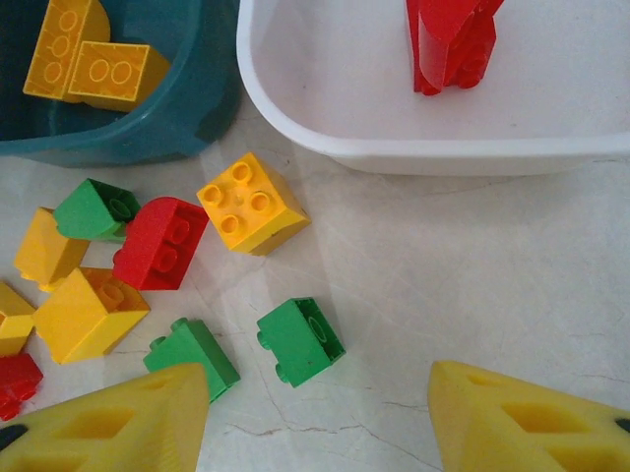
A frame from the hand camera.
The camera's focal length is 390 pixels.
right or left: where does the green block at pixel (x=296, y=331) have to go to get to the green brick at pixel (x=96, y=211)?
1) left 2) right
1
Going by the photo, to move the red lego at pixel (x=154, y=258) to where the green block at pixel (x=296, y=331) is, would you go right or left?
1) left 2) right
2
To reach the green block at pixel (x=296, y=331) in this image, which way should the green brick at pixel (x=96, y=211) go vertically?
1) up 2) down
2
